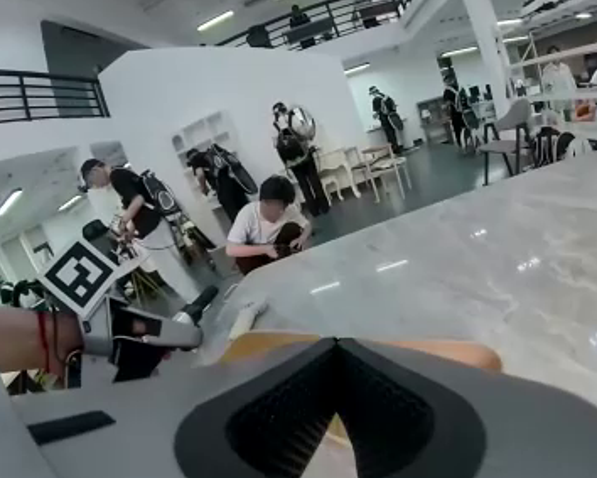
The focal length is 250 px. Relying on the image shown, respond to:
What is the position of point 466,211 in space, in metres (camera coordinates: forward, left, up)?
(0.505, -0.382, 0.057)

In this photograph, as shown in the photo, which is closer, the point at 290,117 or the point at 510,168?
the point at 510,168

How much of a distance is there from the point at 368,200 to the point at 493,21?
2.720m

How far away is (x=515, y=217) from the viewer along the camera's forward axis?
400 millimetres

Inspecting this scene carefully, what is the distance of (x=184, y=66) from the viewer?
3.037 m

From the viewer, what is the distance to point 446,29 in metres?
3.535

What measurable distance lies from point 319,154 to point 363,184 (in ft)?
2.838

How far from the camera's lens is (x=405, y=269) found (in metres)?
0.437

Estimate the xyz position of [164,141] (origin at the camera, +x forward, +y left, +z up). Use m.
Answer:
(3.387, 1.960, 1.360)

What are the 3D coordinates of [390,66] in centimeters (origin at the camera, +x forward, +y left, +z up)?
(406.2, -169.1, 331.7)

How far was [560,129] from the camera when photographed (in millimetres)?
1569

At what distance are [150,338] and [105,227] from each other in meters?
3.516

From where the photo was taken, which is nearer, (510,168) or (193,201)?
(510,168)

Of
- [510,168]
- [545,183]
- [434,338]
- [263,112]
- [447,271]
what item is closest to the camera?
[434,338]

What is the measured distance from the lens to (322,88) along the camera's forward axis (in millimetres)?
3177

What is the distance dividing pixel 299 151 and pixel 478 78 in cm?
420.1

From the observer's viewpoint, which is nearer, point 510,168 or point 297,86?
point 510,168

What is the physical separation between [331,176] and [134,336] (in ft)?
10.819

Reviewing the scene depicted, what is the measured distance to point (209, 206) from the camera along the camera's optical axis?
12.083 feet

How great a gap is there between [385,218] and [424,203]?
43.8 cm

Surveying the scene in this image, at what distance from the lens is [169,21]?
4.401 metres

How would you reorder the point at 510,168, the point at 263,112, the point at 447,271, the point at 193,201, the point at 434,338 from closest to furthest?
the point at 434,338 → the point at 447,271 → the point at 510,168 → the point at 263,112 → the point at 193,201

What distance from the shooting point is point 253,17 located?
4462mm
